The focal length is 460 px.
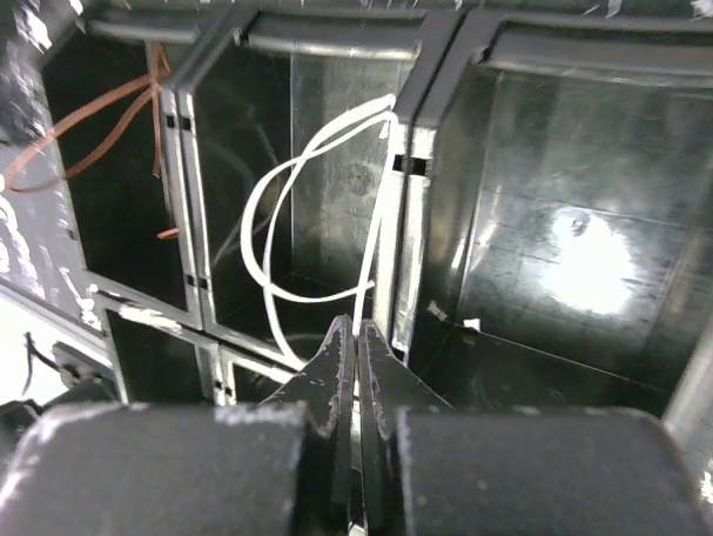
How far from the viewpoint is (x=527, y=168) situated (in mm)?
227

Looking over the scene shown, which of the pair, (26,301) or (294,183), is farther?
(26,301)

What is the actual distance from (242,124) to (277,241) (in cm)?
8.2

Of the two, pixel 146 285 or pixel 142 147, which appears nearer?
pixel 146 285

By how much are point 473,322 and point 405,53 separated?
15.5cm

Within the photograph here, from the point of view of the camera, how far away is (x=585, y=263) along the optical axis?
23.1cm

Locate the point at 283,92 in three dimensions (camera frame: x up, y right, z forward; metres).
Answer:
(0.103, -0.043, 0.271)

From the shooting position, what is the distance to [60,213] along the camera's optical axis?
0.457m

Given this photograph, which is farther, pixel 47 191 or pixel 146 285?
pixel 47 191

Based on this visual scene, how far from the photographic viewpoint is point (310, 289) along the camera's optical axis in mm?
311

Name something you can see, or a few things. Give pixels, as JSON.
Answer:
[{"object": "white cable", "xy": [269, 223]}]

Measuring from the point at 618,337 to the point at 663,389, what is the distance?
0.118 ft

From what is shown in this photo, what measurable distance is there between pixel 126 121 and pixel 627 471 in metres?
0.354

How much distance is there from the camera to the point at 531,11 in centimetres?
20.3

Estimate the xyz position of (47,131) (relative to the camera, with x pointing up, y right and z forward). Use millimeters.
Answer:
(83, -188, 280)

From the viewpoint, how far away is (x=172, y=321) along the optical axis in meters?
0.290

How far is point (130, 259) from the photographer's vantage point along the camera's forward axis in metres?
0.335

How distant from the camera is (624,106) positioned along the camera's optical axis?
0.198 m
